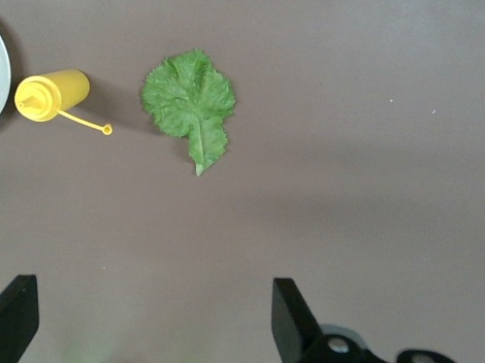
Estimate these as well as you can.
* **sideways and up-down fingertip shift to the lettuce leaf (centimeters; use signs: + is right and down):** 2.1, -6.9
* **fingertip plane to the lettuce leaf (centimeters):** 37.8
